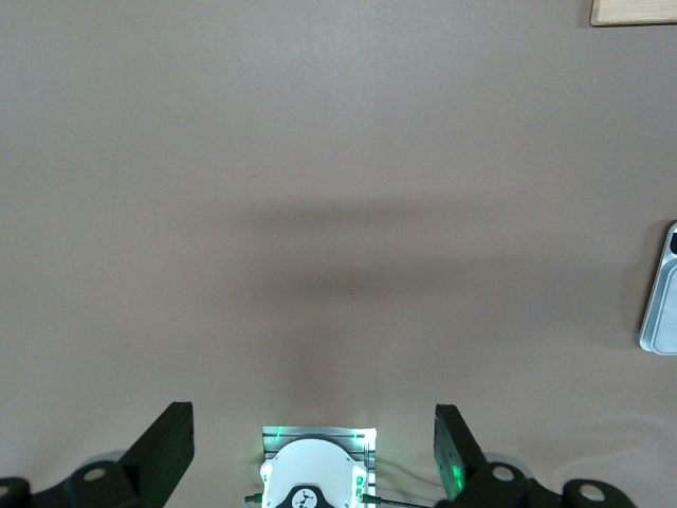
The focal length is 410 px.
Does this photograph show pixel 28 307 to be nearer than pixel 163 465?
No

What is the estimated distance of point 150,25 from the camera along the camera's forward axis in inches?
19.48

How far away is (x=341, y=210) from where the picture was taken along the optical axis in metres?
0.567

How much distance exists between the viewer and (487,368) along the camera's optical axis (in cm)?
64.8

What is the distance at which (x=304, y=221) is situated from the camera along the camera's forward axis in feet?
1.885

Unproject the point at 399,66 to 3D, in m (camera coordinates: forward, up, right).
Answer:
(0.503, 0.237, 0.071)

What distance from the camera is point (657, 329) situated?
581mm

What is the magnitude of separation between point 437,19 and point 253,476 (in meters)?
0.779

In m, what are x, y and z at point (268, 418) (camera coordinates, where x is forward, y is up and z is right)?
(0.694, -0.272, -0.125)

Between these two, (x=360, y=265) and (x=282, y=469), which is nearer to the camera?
(x=360, y=265)

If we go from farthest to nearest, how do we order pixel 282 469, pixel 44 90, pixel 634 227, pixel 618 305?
pixel 282 469, pixel 618 305, pixel 634 227, pixel 44 90

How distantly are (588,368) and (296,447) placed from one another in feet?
1.611

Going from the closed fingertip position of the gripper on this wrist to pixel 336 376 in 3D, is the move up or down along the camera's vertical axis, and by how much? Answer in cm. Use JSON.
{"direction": "down", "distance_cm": 12.7}

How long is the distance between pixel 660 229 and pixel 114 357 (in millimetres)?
841

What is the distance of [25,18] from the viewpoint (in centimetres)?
49.6

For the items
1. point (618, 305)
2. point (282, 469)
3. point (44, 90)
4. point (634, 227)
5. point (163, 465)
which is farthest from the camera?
point (282, 469)

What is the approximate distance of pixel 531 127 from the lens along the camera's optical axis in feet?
1.717

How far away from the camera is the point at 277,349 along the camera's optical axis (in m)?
0.647

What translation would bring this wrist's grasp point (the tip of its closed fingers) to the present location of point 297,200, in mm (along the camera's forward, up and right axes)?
(400, 142, -50)

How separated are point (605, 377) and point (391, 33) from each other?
606mm

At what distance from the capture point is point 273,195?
1.846 feet

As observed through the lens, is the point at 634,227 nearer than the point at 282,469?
Yes

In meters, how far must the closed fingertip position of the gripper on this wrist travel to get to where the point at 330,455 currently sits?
0.582

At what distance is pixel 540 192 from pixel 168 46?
1.686 ft

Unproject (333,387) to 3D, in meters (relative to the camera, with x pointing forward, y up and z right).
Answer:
(0.669, -0.211, -0.013)

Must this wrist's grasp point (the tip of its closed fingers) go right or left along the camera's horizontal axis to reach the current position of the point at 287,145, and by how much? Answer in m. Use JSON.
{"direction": "left", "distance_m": 0.062}

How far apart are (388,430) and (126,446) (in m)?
0.466
